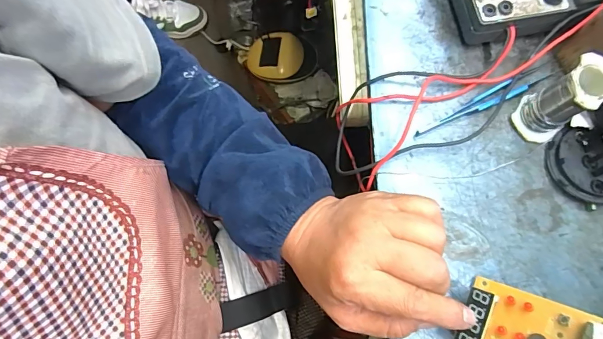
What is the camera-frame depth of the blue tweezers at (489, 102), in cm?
32.0
